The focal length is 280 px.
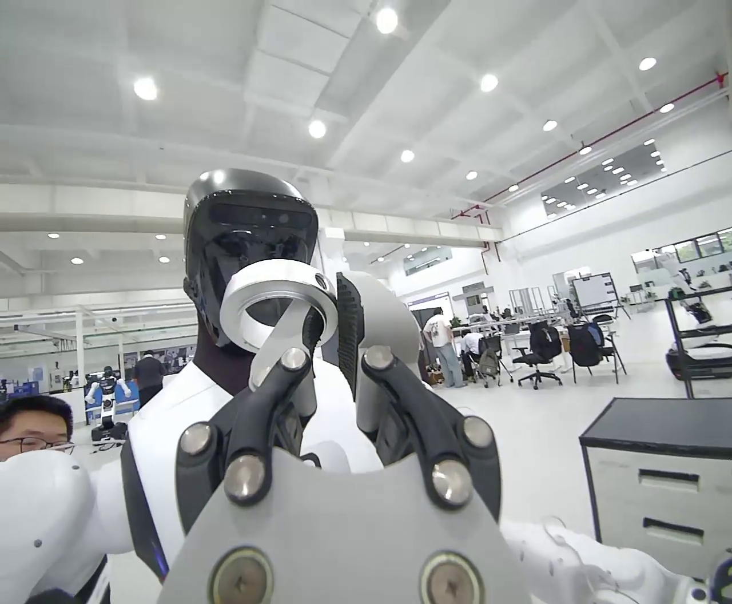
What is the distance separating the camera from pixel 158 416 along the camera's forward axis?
11.56 inches

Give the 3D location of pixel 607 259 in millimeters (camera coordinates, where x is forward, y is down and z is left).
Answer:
(5579, -683, -5620)

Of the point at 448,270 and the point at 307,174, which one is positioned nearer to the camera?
the point at 307,174

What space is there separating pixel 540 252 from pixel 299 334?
812.7cm

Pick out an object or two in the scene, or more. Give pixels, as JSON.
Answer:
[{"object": "large white metal ring", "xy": [241, 304]}]

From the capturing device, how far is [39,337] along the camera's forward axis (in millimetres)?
4953

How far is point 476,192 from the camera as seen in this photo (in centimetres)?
667.1

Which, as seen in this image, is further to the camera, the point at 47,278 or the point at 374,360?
the point at 47,278

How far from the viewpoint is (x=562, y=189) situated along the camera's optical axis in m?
6.355

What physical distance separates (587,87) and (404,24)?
10.965 ft

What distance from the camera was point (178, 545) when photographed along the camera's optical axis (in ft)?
0.729

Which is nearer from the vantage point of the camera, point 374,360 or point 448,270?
point 374,360

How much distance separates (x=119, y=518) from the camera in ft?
0.796

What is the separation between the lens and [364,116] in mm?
4158

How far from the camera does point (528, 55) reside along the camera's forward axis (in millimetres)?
3473

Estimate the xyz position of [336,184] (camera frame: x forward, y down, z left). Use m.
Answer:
(5.544, -2.144, 0.290)

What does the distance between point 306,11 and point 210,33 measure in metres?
1.089

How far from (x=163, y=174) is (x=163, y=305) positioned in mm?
2671
